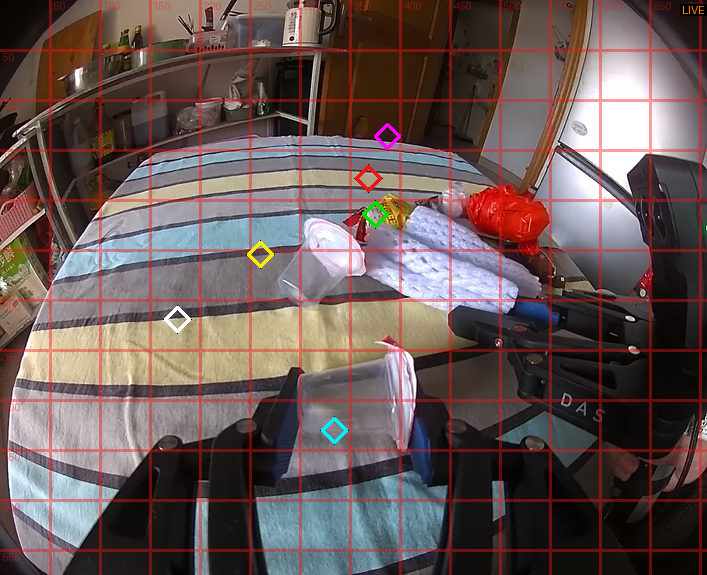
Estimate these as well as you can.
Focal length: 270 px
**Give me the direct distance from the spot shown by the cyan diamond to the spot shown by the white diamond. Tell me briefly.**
Best guess: 11.2 centimeters.

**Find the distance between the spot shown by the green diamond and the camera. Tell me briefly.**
About 20.5 centimeters.

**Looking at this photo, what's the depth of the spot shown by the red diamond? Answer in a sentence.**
Its depth is about 29.7 centimeters.

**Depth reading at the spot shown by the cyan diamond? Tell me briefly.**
Close to 11.4 centimeters.

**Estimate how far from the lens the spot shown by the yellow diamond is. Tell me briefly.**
About 18.7 centimeters.

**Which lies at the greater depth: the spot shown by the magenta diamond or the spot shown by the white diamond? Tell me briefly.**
Farther: the spot shown by the magenta diamond

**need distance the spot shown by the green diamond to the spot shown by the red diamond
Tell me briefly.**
Somewhere around 12.2 centimeters.

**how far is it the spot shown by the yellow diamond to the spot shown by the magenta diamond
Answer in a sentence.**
It's about 149.0 centimeters.

